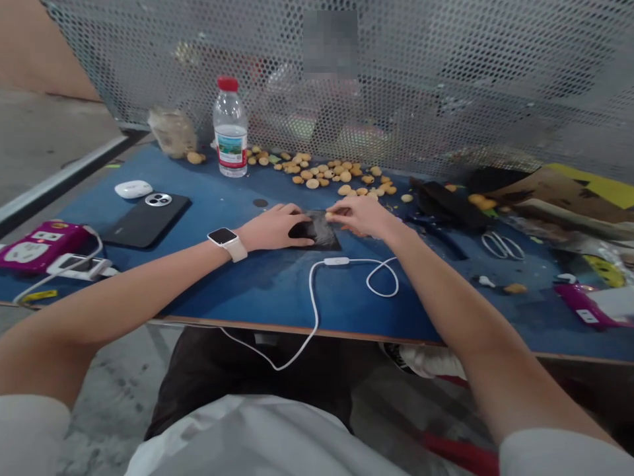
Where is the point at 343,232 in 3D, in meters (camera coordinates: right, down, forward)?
(0.051, -0.014, 0.435)

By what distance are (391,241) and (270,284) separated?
21.7cm

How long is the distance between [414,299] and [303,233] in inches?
9.54

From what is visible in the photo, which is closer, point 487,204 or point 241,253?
point 241,253

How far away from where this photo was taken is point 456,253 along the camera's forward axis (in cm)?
48.6

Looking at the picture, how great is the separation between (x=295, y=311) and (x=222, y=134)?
439mm

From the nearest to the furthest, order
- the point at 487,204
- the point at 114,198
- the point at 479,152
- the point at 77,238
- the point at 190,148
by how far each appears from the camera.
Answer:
the point at 77,238
the point at 114,198
the point at 190,148
the point at 487,204
the point at 479,152

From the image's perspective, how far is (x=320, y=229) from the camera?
425 mm

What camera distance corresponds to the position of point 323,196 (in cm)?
50.7

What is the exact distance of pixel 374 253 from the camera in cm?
42.0

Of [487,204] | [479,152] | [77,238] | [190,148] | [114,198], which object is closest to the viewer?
[77,238]

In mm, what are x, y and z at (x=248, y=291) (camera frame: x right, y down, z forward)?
(-106, 109, 299)

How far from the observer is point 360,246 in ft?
1.381

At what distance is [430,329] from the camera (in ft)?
1.126

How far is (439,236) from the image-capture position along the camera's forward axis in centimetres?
50.9

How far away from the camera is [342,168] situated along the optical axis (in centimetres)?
57.4

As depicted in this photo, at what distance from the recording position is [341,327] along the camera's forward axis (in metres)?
0.305

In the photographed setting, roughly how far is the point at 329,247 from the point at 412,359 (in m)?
0.959

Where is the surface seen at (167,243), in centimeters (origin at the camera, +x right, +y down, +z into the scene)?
(-25.3, 1.1, 31.3)

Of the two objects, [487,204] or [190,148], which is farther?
[487,204]

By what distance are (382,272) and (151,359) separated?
1108mm

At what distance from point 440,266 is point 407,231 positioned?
83 mm

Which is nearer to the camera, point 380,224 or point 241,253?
point 241,253
